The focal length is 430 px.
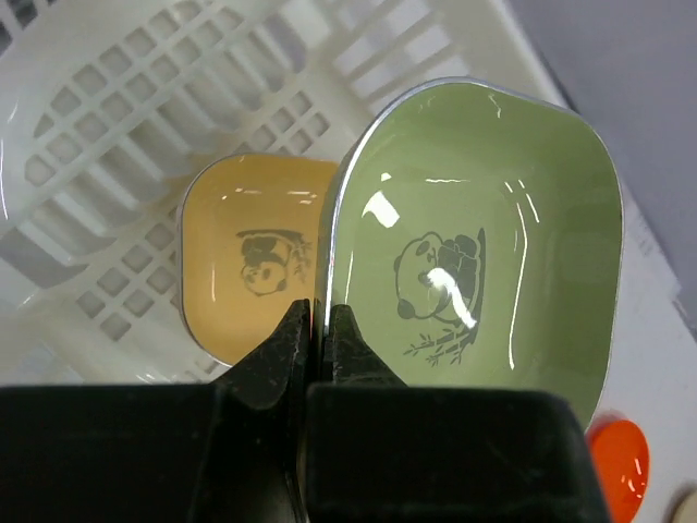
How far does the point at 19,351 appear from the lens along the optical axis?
0.786ft

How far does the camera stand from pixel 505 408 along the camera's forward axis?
3.3 cm

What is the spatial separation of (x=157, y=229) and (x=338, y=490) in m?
0.303

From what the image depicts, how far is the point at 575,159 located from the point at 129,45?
0.927 ft

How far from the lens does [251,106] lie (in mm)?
325

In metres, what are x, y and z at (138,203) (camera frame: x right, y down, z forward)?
(-0.137, -0.043, 0.290)

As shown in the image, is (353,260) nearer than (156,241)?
Yes

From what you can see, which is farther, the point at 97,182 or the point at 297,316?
the point at 97,182

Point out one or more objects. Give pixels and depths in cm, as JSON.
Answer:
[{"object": "green rounded-square plate", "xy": [491, 250], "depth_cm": 20.3}]

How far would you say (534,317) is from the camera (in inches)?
8.27

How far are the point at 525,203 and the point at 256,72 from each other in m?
0.223

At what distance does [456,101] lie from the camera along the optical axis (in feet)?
0.525

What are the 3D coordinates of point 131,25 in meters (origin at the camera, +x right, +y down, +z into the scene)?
(-0.138, -0.158, 0.279)

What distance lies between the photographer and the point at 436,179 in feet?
0.617

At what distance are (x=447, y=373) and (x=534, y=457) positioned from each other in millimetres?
174

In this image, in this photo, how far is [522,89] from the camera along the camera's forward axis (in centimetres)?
25.4

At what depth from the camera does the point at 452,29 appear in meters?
0.252

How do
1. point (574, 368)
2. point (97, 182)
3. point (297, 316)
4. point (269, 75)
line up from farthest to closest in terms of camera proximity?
1. point (269, 75)
2. point (97, 182)
3. point (574, 368)
4. point (297, 316)
